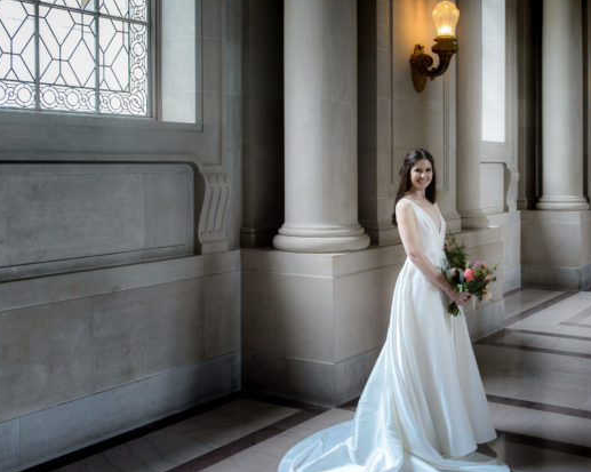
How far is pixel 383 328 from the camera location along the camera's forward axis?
712 centimetres

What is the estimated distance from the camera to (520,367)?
775 centimetres

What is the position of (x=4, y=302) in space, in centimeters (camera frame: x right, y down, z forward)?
(-184, 42, 493)

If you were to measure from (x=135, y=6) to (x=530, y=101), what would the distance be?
352 inches

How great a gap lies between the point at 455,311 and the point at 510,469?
1083 mm

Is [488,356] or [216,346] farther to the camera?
[488,356]

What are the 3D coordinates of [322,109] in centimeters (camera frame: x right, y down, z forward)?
(23, -106, 655)

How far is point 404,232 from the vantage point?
533 centimetres

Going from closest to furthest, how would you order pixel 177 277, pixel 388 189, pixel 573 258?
pixel 177 277 → pixel 388 189 → pixel 573 258

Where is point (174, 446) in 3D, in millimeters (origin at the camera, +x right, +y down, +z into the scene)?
(-859, 1490, 5514)

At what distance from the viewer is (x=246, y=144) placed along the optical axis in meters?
6.99

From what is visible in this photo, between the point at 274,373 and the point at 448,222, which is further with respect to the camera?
the point at 448,222

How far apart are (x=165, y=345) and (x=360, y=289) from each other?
5.75 feet

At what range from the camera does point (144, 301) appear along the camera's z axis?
5961mm

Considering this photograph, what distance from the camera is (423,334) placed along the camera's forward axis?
17.2ft

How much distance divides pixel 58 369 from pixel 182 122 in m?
2.23

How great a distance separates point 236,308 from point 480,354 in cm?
294

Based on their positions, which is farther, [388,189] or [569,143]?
[569,143]

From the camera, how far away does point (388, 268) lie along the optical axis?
23.5 feet

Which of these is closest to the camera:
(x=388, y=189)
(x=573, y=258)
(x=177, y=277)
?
(x=177, y=277)

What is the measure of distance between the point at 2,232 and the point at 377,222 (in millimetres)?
3526

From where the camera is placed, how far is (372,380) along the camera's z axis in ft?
17.3

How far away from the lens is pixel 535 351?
8425 millimetres
